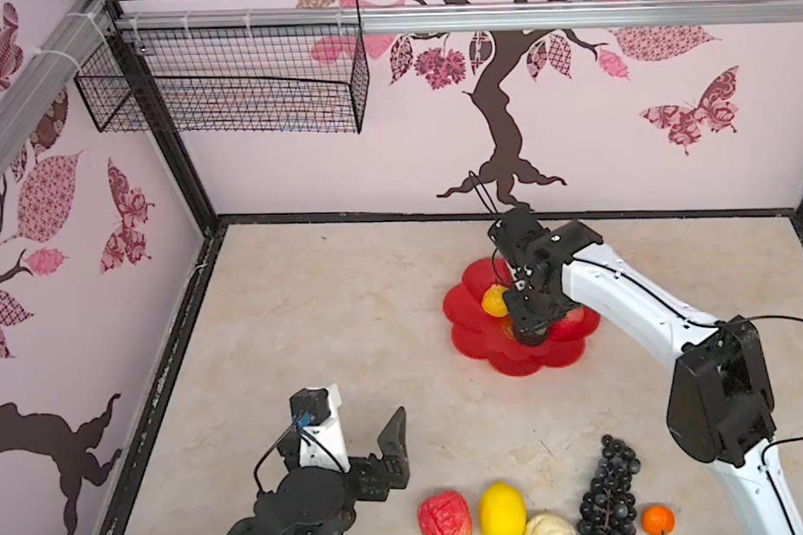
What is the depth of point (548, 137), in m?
1.160
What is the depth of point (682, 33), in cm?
100.7
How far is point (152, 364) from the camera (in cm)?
108.2
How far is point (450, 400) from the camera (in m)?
0.987
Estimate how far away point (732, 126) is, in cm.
116.1
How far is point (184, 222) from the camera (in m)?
1.215
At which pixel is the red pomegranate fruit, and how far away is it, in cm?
(446, 519), 80.7 cm
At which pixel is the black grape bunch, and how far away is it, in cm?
(606, 513), 84.1 cm
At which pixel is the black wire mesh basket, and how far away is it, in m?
(217, 60), 0.952 m
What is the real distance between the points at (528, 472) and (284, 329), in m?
0.479
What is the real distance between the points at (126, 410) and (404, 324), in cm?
45.9
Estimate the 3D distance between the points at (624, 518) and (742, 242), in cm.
62.8
